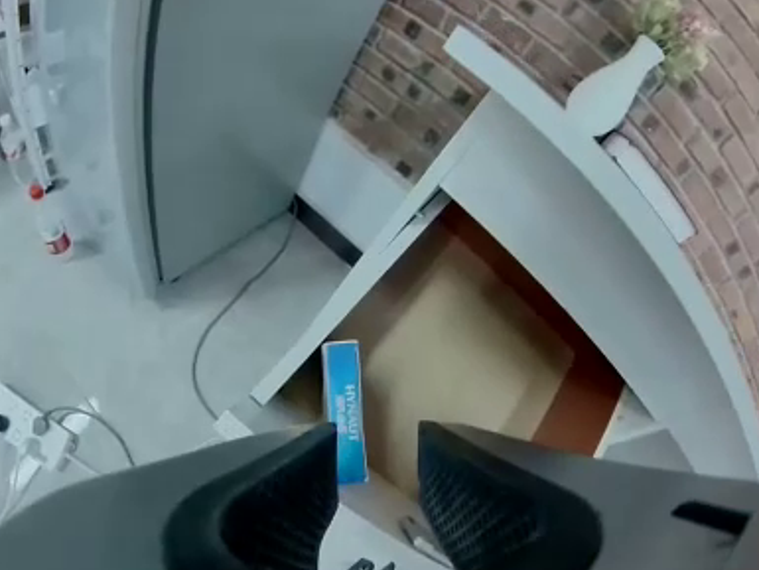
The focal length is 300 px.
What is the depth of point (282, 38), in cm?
43.2
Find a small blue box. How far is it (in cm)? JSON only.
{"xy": [344, 413], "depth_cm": 15.6}
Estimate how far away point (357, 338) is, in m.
0.320
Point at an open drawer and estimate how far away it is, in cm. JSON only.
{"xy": [468, 334], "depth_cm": 35.4}
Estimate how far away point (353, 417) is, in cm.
15.5
